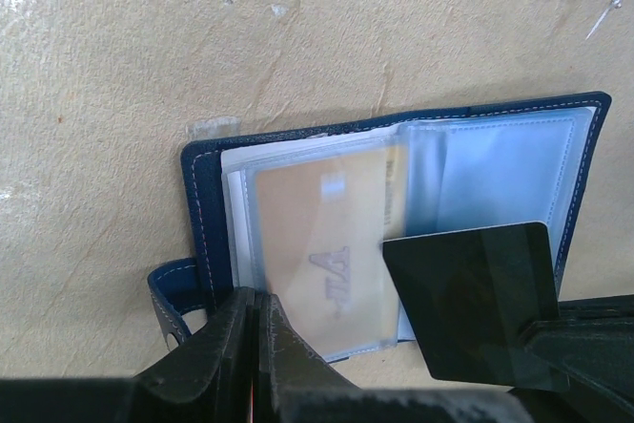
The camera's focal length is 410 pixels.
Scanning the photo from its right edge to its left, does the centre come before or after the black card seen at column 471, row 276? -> After.
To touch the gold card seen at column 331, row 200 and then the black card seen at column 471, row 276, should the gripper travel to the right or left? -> Right.
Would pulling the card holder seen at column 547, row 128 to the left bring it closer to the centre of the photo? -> Yes.
